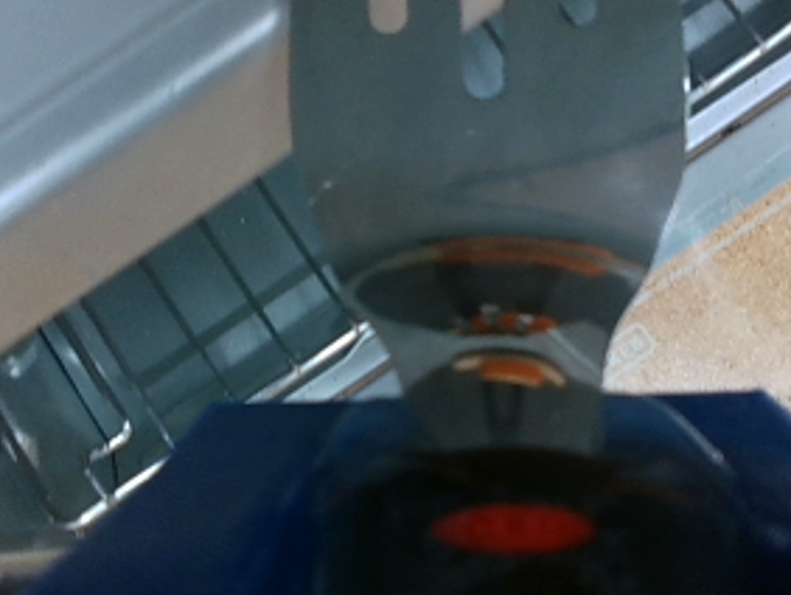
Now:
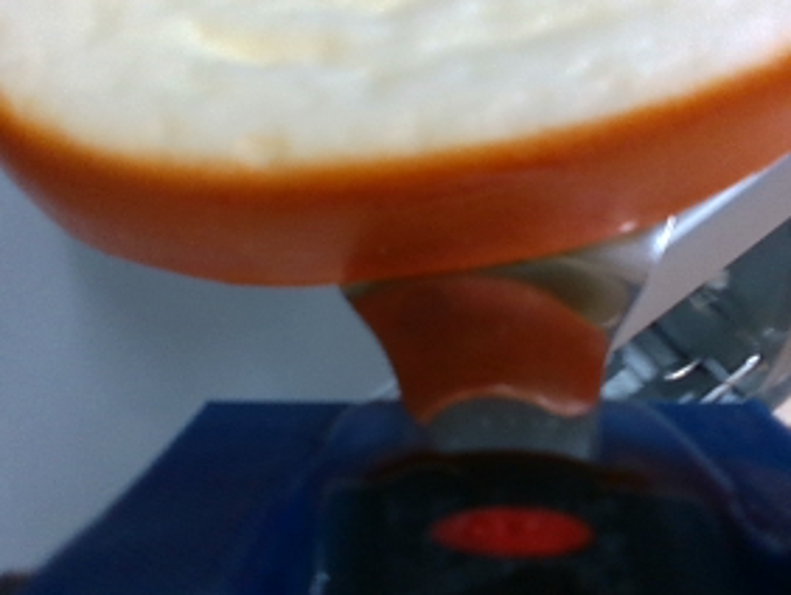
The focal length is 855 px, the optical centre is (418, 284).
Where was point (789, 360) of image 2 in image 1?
out of view
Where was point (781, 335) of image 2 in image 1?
out of view
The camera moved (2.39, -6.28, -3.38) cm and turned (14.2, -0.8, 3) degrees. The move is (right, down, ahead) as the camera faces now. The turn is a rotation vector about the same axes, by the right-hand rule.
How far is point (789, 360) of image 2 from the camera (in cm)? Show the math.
In image 1: out of view, so can't triangulate
Estimated depth ≈ 27.8 cm
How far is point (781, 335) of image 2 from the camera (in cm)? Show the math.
In image 1: out of view, so can't triangulate
Estimated depth ≈ 26.5 cm
